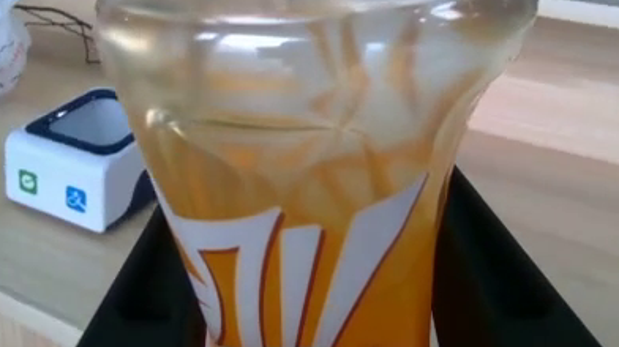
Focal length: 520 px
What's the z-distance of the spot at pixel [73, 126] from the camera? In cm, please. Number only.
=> 38.7
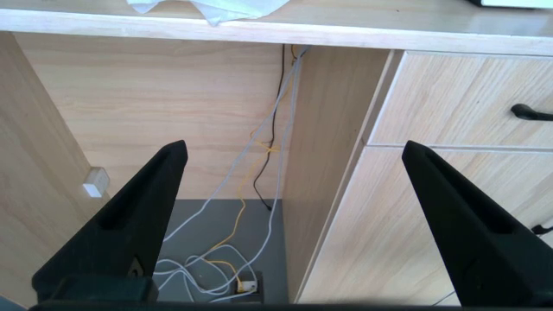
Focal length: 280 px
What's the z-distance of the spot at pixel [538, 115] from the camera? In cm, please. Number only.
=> 33.7
